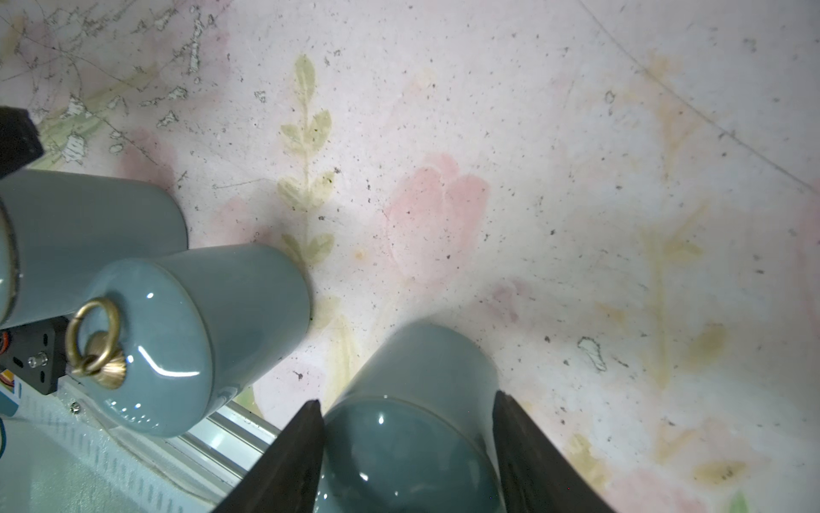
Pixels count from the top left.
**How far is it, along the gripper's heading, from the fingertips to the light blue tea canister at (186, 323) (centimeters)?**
2.4 centimeters

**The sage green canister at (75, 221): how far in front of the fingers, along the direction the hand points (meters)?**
0.073 meters

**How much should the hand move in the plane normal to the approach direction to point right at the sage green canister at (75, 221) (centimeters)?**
17.0 centimeters left; 3.5 centimeters up

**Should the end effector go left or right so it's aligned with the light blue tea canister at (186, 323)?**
left

